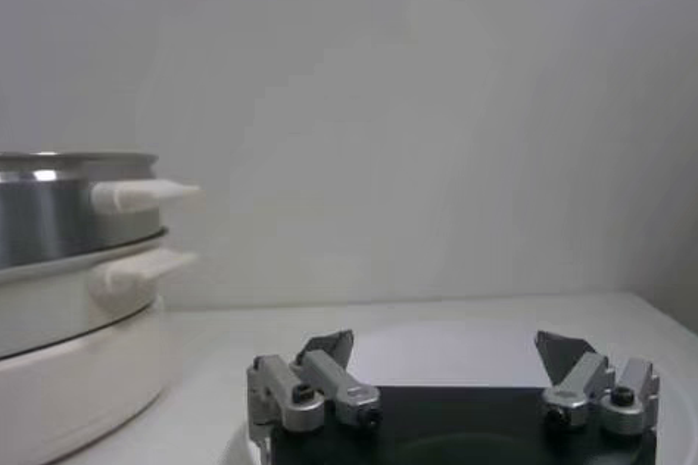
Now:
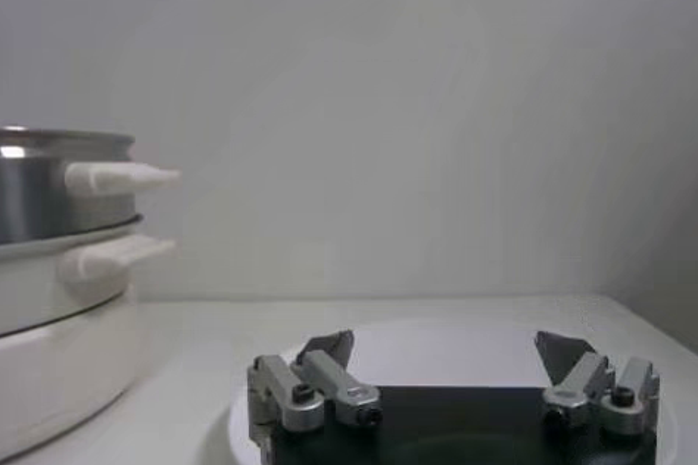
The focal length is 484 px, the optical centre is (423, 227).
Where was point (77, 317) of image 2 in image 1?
[107, 328]
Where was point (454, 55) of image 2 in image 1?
[467, 58]
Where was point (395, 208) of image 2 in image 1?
[413, 212]
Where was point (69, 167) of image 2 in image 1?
[95, 187]
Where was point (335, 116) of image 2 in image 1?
[351, 125]
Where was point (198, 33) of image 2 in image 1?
[217, 50]
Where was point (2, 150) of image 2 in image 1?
[36, 174]
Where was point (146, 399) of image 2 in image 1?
[175, 406]
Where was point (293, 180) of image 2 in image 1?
[313, 188]
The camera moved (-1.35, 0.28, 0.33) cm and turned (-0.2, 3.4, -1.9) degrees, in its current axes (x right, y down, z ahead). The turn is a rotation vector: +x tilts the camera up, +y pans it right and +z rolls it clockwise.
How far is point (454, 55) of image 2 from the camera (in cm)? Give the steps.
Match in image 1: (467, 58)
Lens distortion: small
Corrected for the turn = (467, 58) rotated by (0.2, -3.4, 1.9) degrees = (444, 58)
Shift in x = 444 - 454 = -10 px
Pixels from centre = 444 - 423 = 21 px
Depth = (focal length * move right - pixels from centre * move ahead) / shift = (484 * (-1.35) - 21 * 0.33) / (-10) = (-653.4 - 6.93) / (-10) = -660.33 / (-10) = 66.0 cm
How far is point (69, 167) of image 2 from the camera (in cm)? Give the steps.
Match in image 1: (95, 187)
Lens distortion: small
Corrected for the turn = (95, 187) rotated by (0.2, -3.4, 1.9) degrees = (53, 172)
Shift in x = 53 - 69 = -16 px
Pixels from centre = 53 - 423 = -370 px
Depth = (focal length * move right - pixels from centre * move ahead) / shift = (484 * (-1.35) - (-370) * 0.33) / (-16) = (-653.4 - (-122.1)) / (-16) = -531.3 / (-16) = 33.2 cm
